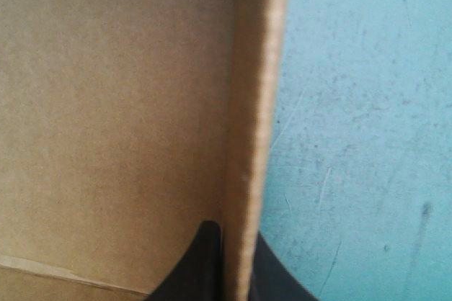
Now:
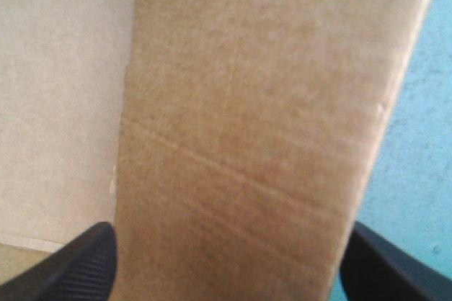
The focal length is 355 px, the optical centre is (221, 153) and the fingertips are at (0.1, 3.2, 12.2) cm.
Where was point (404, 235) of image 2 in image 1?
[360, 237]
